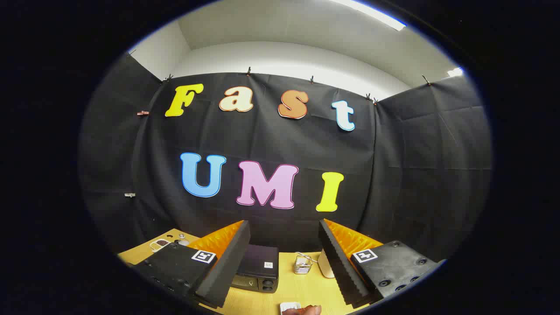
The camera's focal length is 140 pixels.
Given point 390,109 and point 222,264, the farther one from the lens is point 390,109.
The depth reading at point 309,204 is 32.7 inches.
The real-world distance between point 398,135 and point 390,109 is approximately 11.5 inches.
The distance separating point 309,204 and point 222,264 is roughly 32.4 inches.
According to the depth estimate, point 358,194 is 34.5 inches from the camera.
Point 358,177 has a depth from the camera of 34.9 inches.
